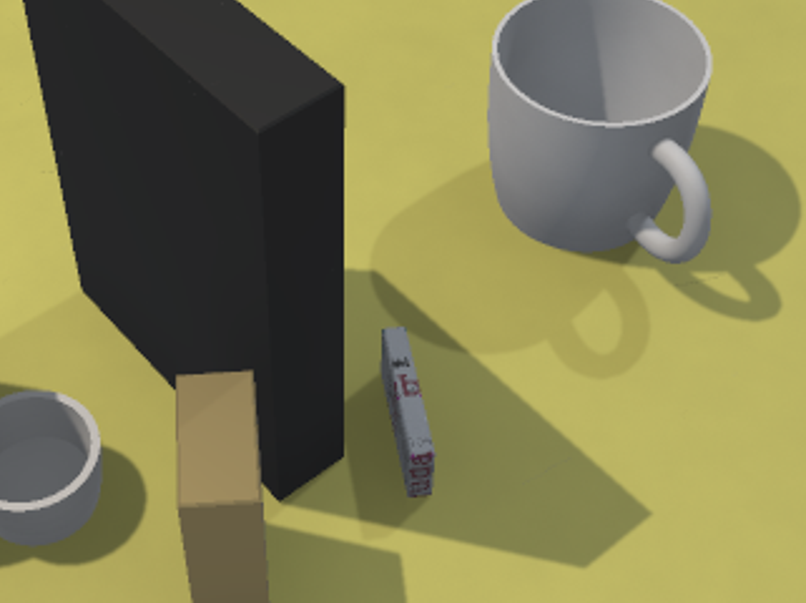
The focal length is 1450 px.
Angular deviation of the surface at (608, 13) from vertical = 1°
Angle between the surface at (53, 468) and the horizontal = 0°
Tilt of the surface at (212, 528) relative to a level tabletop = 90°
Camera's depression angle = 50°
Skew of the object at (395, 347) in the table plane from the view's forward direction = 13°
